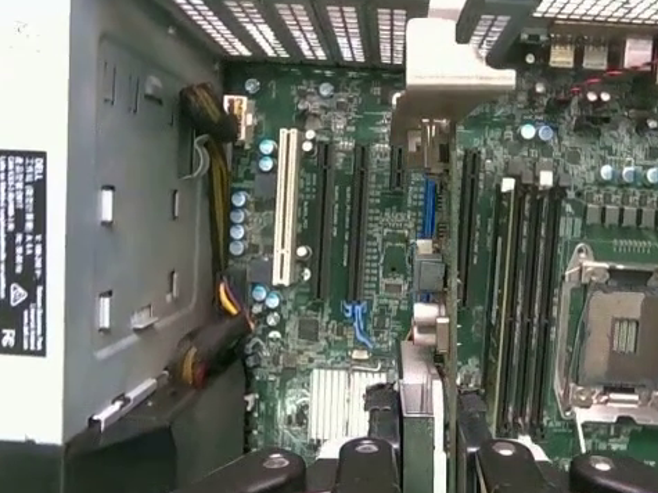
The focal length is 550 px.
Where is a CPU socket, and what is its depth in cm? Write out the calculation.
Position in the image: (626, 313)
Endpoints: (617, 418), (628, 265)
Size in pixels = sqrt((628 - 617)^2 + (418 - 265)^2) = 153 px
True size: about 8.6 cm
Distance = focal length * true size / size in pixels = 550 * 8.6 / 153 = 30.9 cm
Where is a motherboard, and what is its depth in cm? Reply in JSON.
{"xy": [626, 202], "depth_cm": 30.7}
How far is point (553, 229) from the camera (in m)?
0.31
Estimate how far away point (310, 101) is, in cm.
30.6
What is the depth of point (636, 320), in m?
0.31
